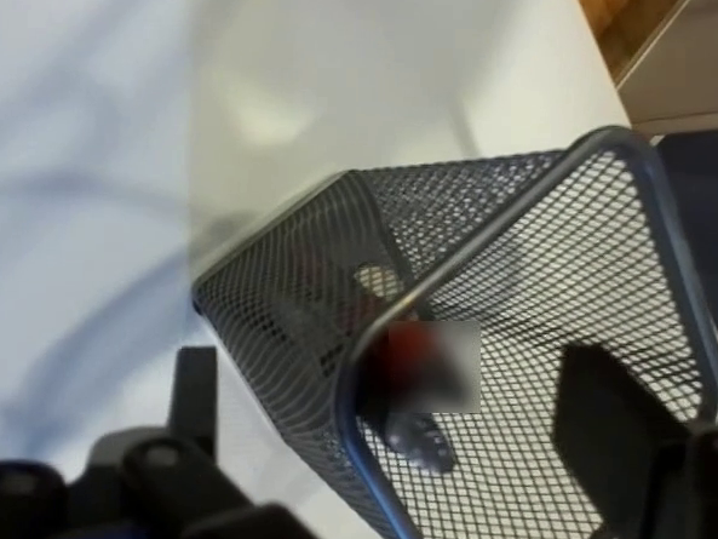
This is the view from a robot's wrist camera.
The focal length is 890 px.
depth of the spot at (33, 124) = 241mm.
the spot at (69, 173) camera distance = 249mm.
camera depth of the spot at (397, 261) = 236mm.
distance from the spot at (69, 173) to the spot at (389, 114) = 109mm.
the spot at (216, 17) depth value = 264mm.
deeper of the spot at (150, 493) and the spot at (678, 487) = The spot at (678, 487).
measured depth of the spot at (389, 114) = 302mm.
line length the spot at (150, 493) to the spot at (678, 487) = 73mm.
